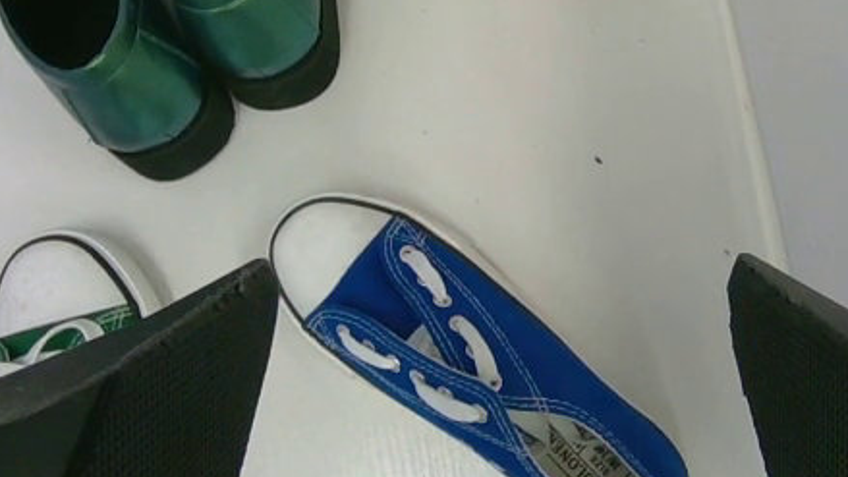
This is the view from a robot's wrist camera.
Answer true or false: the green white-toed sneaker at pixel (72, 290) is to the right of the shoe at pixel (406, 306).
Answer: False.
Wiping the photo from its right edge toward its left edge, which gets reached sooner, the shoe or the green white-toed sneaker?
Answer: The shoe.
